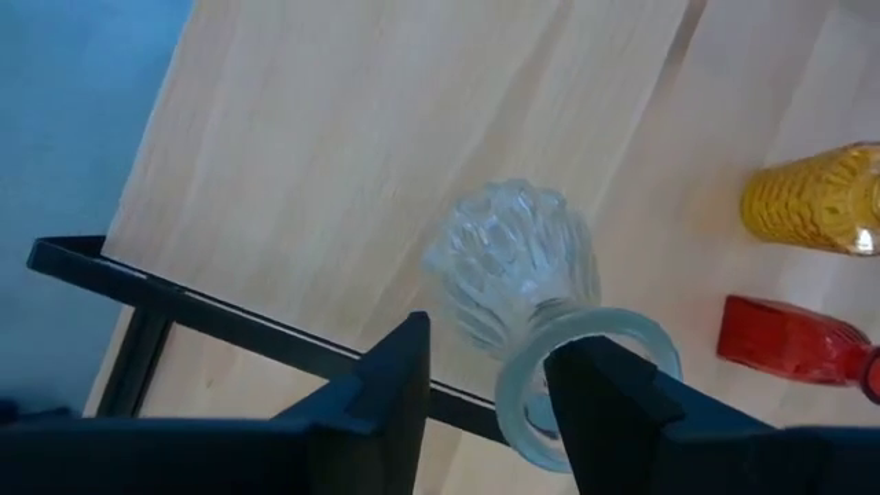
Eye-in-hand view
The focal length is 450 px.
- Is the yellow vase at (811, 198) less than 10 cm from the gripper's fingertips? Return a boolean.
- false
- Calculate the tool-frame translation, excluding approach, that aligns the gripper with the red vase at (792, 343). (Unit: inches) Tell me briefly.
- Move 8.8 in to the right and 4.0 in down.
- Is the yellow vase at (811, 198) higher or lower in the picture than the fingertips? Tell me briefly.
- The yellow vase at (811, 198) is higher in the picture.
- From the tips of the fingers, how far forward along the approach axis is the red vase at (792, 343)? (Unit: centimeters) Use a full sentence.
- Counting only the direction the gripper points, the red vase at (792, 343) is ahead of the jaw tips by 16.1 cm.
